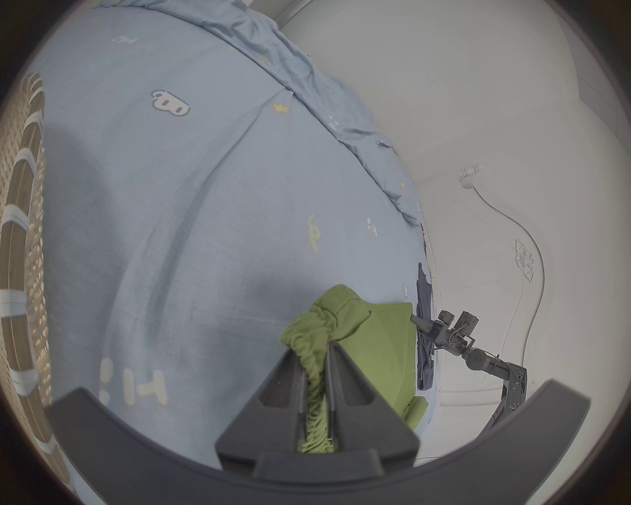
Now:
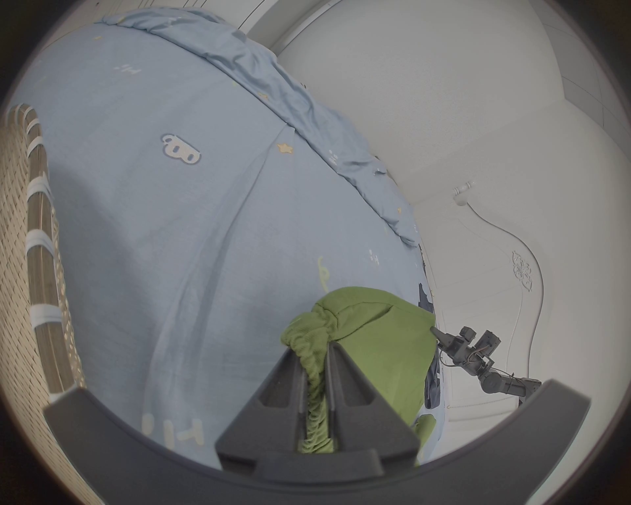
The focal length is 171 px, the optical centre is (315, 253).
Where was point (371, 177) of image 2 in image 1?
[373, 147]
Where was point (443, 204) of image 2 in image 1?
[448, 186]
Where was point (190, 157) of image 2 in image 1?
[179, 109]
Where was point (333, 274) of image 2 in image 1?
[324, 234]
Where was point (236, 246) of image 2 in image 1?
[217, 191]
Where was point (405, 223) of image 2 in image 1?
[407, 199]
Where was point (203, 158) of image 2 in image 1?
[191, 111]
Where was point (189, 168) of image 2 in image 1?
[177, 119]
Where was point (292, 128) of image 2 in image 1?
[290, 92]
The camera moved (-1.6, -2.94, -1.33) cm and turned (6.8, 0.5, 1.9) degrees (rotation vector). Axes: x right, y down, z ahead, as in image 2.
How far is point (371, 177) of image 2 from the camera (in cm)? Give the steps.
In image 1: (373, 147)
Lens distortion: too large to triangulate
Depth ~ 51.9 cm
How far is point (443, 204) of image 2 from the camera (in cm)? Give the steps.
In image 1: (448, 186)
Lens distortion: too large to triangulate
Depth ~ 103.6 cm
